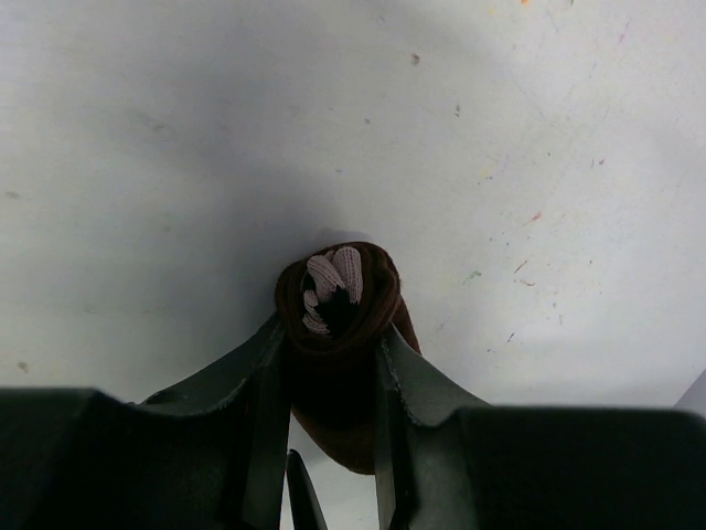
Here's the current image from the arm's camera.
<question>Which is farther out, the point at 25,103 or the point at 330,427? Reply in plain English.</question>
<answer>Ranking the point at 25,103 and the point at 330,427 by depth, the farther comes out as the point at 330,427.</answer>
<question>Which is farther out, the point at 234,498 or the point at 175,272? Reply in plain English.</question>
<answer>Ranking the point at 234,498 and the point at 175,272 by depth, the farther comes out as the point at 175,272.</answer>
<question>Which is farther out, the point at 555,176 or the point at 45,258? Reply in plain English.</question>
<answer>Ranking the point at 555,176 and the point at 45,258 by depth, the farther comes out as the point at 555,176.</answer>
<question>what depth is the point at 221,87 at
Reply in plain English.</question>
<answer>The range from the camera to the point at 221,87 is 107 millimetres.</answer>
<question>Please determine how far apart the point at 221,87 and the point at 25,103 are. Reply in plain English.</question>
<answer>The straight-line distance between the point at 221,87 and the point at 25,103 is 41 millimetres.</answer>
<question>Can you estimate how far the point at 234,498 is from the point at 555,176? Reply in plain English.</question>
<answer>The Euclidean distance from the point at 555,176 to the point at 234,498 measures 180 millimetres.</answer>
